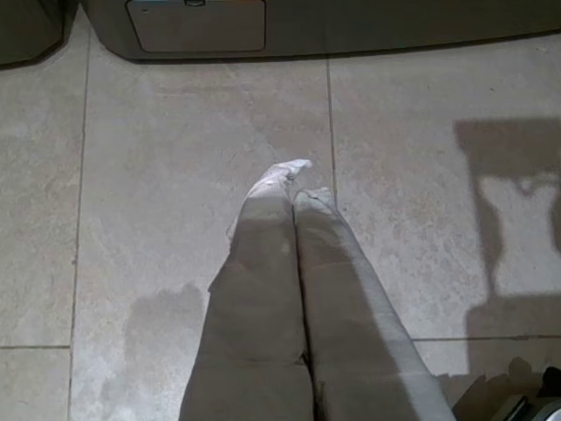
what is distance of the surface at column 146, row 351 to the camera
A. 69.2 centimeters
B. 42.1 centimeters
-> A.
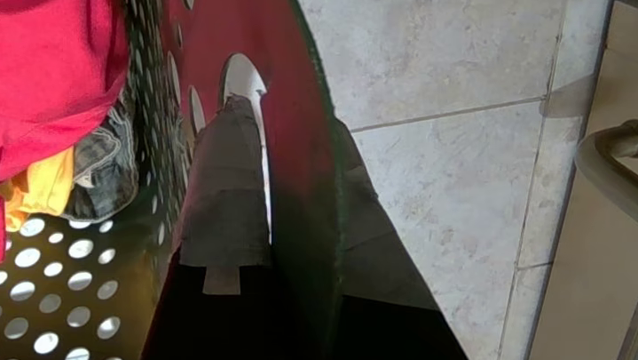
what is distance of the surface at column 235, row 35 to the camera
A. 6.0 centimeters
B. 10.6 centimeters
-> B.
